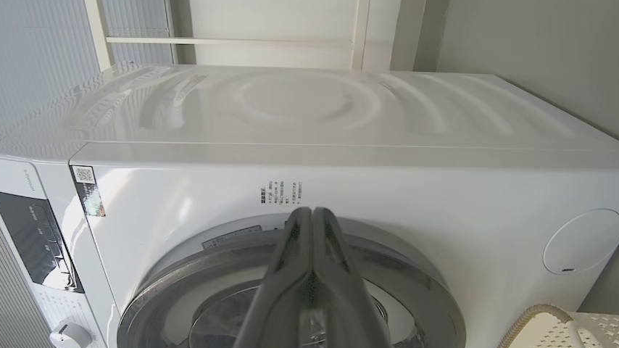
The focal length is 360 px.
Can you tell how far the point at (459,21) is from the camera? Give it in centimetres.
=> 91.6 centimetres
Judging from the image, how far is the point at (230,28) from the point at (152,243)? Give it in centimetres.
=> 84.8 centimetres
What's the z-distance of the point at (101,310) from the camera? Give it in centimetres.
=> 41.3 centimetres
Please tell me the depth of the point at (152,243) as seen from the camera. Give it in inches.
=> 14.6 inches
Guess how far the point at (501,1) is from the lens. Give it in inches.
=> 29.0 inches
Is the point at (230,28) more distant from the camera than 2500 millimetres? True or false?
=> False
